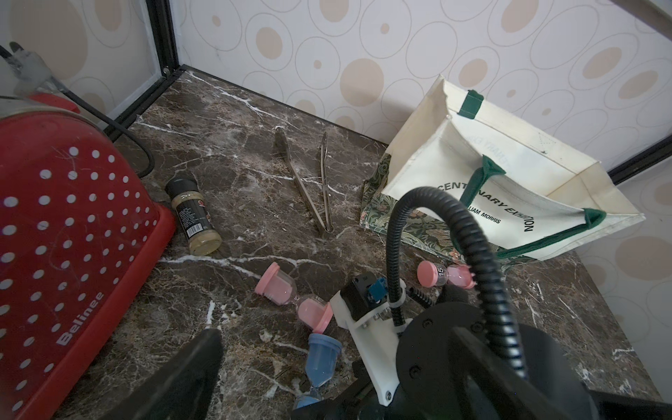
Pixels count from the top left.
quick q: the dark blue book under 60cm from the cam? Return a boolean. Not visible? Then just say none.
none
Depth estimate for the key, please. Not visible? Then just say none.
none
